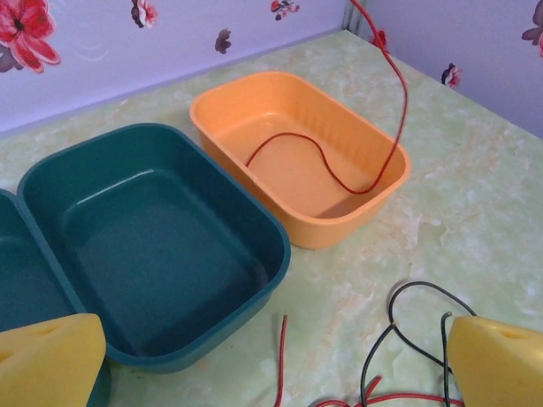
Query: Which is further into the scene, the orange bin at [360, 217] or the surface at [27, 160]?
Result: I think the surface at [27, 160].
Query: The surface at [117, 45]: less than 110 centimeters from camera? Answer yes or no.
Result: yes
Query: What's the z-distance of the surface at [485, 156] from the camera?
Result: Maybe 47.7 centimeters.
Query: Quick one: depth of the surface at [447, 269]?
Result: 35.7 centimeters.
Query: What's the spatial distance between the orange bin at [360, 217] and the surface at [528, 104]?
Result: Somewhere around 44.5 centimeters.
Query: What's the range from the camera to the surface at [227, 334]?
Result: It's 27.6 centimeters away.
